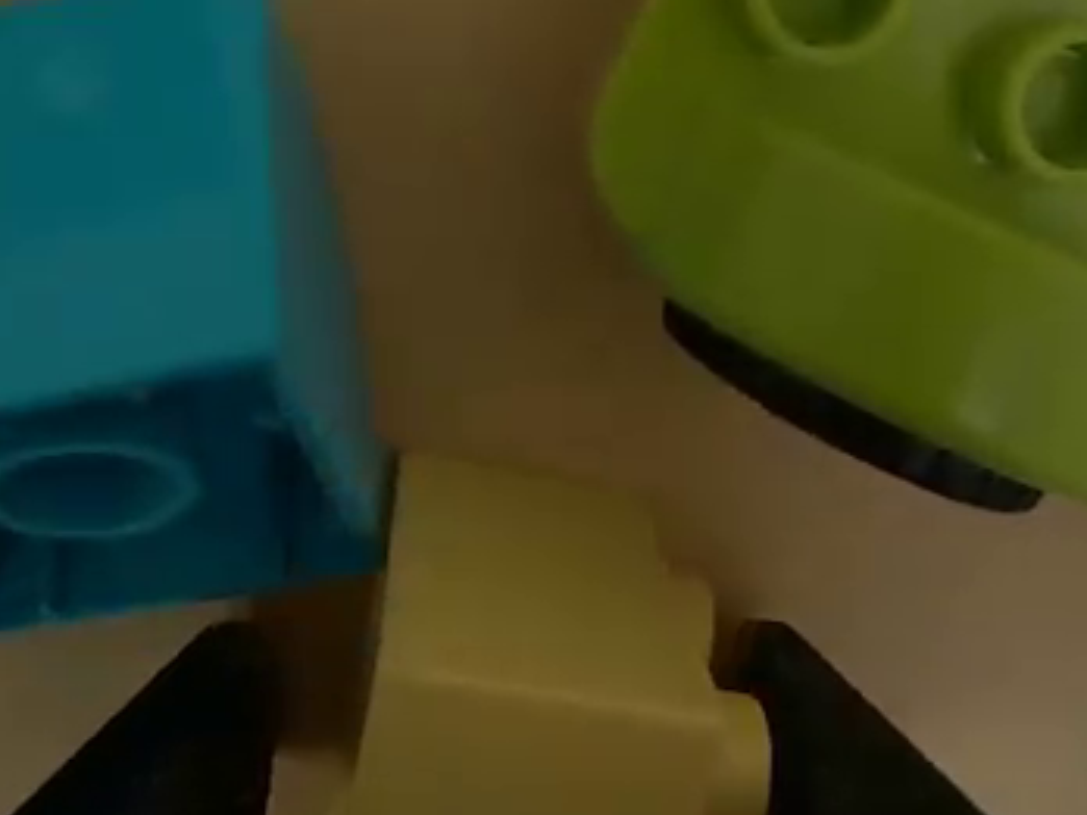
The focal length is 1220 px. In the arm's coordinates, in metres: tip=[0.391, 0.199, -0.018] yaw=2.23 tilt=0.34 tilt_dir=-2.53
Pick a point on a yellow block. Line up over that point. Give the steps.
Yellow block: pixel (526, 769)
Where the gripper would land: (495, 691)
Error right in the picture ≈ 0.001 m
Error up in the picture ≈ 0.007 m, ignoring height (the point only appears below the landing spot because of the viewpoint)
Picture right, in the arm's axes = (cos(yaw), sin(yaw)) = (cos(2.23), sin(2.23)) = (-0.612, 0.790)
Picture up, in the arm's axes = (-sin(yaw), cos(yaw)) = (-0.790, -0.612)
Move = error right · picture right + error up · picture up = 0.001 · (-0.612, 0.790) + 0.007 · (-0.790, -0.612) = (-0.006, -0.003) m
Target = tip + move = (0.391, 0.199) + (-0.006, -0.003) = (0.385, 0.196) m
Length of the move = √((-0.006)² + (-0.003)²) = 0.007 m
Already lined up (within 0.02 m)? 0.007 < 0.02, so yes
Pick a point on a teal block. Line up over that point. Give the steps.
Teal block: pixel (45, 273)
Where the gripper would land: (495, 691)
Error right in the picture ≈ -0.024 m
Error up in the picture ≈ 0.036 m
Picture right, in the arm's axes = (cos(yaw), sin(yaw)) = (cos(2.23), sin(2.23)) = (-0.612, 0.790)
Picture up, in the arm's axes = (-sin(yaw), cos(yaw)) = (-0.790, -0.612)
Move = error right · picture right + error up · picture up = -0.024 · (-0.612, 0.790) + 0.036 · (-0.790, -0.612) = (-0.014, -0.041) m
Target = tip + move = (0.391, 0.199) + (-0.014, -0.041) = (0.377, 0.158) m
Length of the move = √((-0.014)² + (-0.041)²) = 0.043 m
Already lined up (within 0.02 m)? 0.043 ≥ 0.02, so no
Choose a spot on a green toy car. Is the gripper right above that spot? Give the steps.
Green toy car: pixel (1026, 85)
Where the gripper would land: (495, 691)
Error right in the picture ≈ 0.029 m
Error up in the picture ≈ 0.046 m
Picture right, in the arm's axes = (cos(yaw), sin(yaw)) = (cos(2.23), sin(2.23)) = (-0.612, 0.790)
Picture up, in the arm's axes = (-sin(yaw), cos(yaw)) = (-0.790, -0.612)
Move = error right · picture right + error up · picture up = 0.029 · (-0.612, 0.790) + 0.046 · (-0.790, -0.612) = (-0.054, -0.005) m
Target = tip + move = (0.391, 0.199) + (-0.054, -0.005) = (0.337, 0.194) m
Length of the move = √((-0.054)² + (-0.005)²) = 0.054 m
Lined up (within 0.02 m)? 0.054 ≥ 0.02, so no
